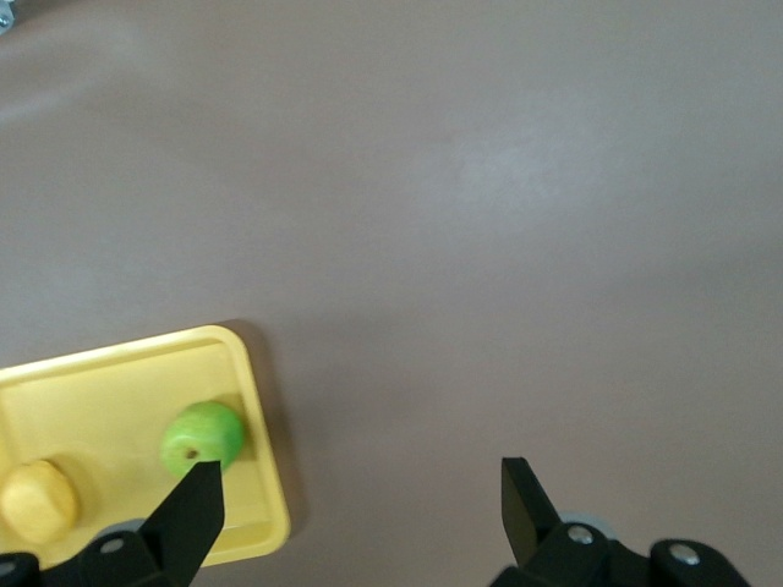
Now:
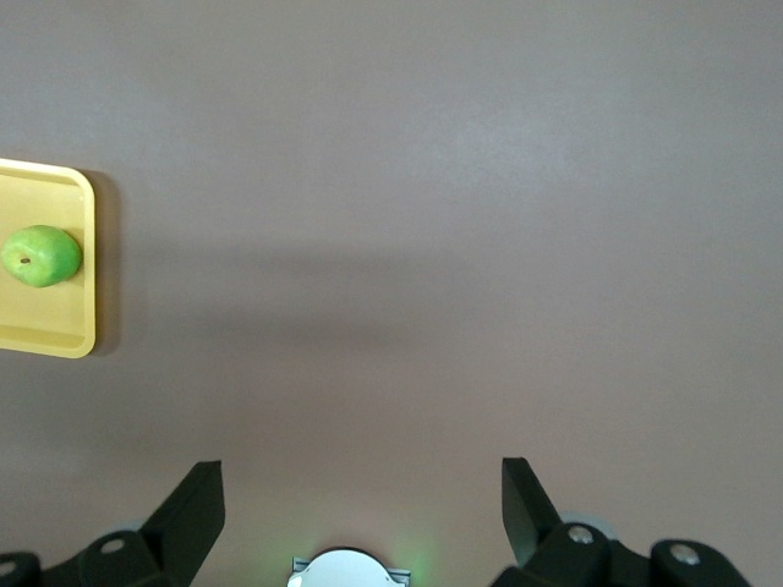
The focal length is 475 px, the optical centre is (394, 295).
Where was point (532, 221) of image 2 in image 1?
[758, 194]
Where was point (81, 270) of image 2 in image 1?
[249, 441]
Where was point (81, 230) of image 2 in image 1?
[235, 393]
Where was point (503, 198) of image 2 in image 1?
[715, 180]
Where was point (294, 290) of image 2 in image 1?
[504, 374]
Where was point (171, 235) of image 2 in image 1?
[340, 361]
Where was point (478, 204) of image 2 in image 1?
[689, 197]
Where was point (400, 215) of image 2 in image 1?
[603, 242]
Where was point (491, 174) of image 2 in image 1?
[692, 158]
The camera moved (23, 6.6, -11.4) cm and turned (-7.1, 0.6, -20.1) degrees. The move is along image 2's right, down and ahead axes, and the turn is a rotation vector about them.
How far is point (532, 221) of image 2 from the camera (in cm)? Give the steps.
In image 1: (758, 194)
Lens distortion: small
Without the rotation = (758, 194) rotated by (7.1, -0.6, 20.1) degrees = (779, 267)
Disparity in x = 779 - 532 = 247 px
Pixels from centre = 779 - 394 = 385 px
Depth = (focal length * move right - pixels from centre * move ahead) / disparity = (475 * 23 - 385 * (-11.4)) / 247 = (10925 - (-4389)) / 247 = 15314 / 247 = 62.0 cm
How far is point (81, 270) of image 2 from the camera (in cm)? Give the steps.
In image 1: (249, 441)
Lens distortion: small
Without the rotation = (249, 441) rotated by (7.1, -0.6, 20.1) degrees = (216, 322)
Disparity in x = 216 - 81 = 135 px
Pixels from centre = 216 - 394 = -178 px
Depth = (focal length * move right - pixels from centre * move ahead) / disparity = (475 * 23 - (-178) * (-11.4)) / 135 = (10925 - 2029.2) / 135 = 8895.8 / 135 = 65.9 cm
